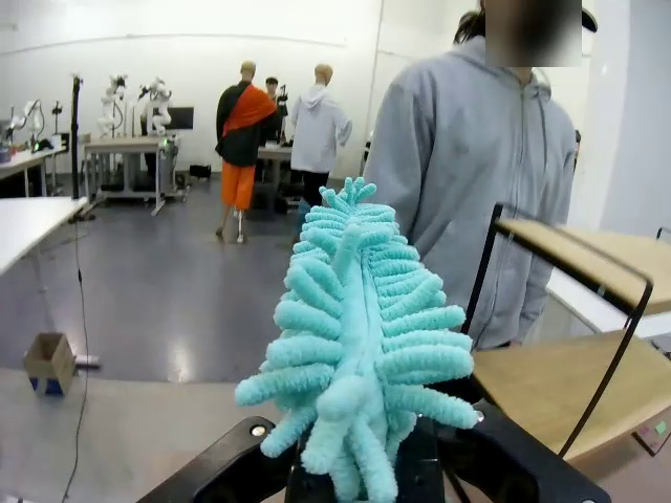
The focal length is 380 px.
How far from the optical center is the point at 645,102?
1.428 meters

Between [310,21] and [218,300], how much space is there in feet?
15.331

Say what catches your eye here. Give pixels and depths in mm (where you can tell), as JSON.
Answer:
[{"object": "shelf", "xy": [571, 258], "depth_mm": 286}, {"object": "duster", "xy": [356, 325]}]

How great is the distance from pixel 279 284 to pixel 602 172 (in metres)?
2.270

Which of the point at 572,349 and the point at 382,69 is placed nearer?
the point at 572,349

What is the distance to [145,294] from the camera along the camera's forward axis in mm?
2423

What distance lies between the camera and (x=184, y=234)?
354.8cm

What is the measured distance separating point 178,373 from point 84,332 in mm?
737

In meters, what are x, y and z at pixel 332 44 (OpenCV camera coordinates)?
(-0.065, -3.322, 5.299)

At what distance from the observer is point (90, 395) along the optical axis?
57.69 inches

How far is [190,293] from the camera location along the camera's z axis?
253.7 centimetres

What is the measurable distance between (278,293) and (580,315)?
81.50 inches

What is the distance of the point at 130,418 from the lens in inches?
55.56

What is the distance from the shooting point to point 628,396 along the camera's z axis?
369mm

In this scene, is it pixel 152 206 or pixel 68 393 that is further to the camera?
pixel 152 206

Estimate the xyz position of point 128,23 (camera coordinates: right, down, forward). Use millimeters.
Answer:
(-3075, -3446, 4236)

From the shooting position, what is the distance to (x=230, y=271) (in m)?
2.914

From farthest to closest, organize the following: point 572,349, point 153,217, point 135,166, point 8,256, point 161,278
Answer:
point 135,166, point 153,217, point 161,278, point 8,256, point 572,349
